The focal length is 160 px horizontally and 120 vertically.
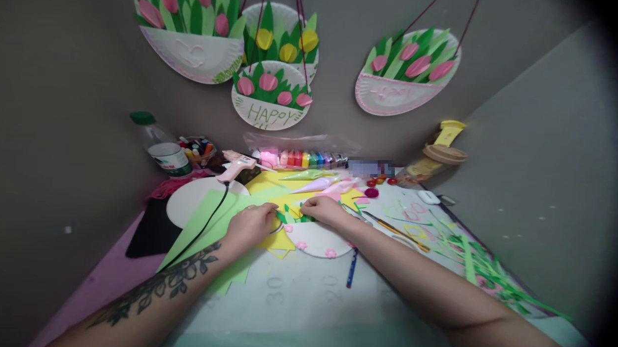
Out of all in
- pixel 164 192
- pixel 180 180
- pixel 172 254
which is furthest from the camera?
pixel 180 180

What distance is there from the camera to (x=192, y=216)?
0.298 m

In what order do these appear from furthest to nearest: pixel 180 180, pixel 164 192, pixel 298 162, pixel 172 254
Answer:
1. pixel 298 162
2. pixel 180 180
3. pixel 164 192
4. pixel 172 254

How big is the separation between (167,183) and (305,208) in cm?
34.7

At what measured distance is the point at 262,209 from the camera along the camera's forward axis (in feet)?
0.937

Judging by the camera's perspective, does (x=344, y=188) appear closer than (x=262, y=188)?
No

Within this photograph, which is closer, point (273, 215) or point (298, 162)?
point (273, 215)

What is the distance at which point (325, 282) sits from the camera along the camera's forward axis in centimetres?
28.1

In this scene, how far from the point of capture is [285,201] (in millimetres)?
385

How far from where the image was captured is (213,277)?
0.700 ft

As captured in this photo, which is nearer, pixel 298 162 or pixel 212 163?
pixel 212 163

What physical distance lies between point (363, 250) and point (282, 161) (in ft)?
1.152

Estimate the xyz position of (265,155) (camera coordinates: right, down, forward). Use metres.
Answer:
(-0.133, -0.073, 0.459)

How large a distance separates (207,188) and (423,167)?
0.589 meters

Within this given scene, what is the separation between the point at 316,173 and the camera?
48.7cm

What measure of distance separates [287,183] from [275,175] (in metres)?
0.052

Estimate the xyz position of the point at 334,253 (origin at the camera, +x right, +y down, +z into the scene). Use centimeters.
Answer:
(4.8, 20.9, 31.2)

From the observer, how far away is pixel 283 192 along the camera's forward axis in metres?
0.416

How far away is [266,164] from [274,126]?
0.142m

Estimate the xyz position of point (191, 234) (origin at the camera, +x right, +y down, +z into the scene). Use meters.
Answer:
(-0.227, 0.159, 0.271)

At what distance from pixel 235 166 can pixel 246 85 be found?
0.736 ft

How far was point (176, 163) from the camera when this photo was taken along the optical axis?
32.2cm

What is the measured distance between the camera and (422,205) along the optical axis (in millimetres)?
501
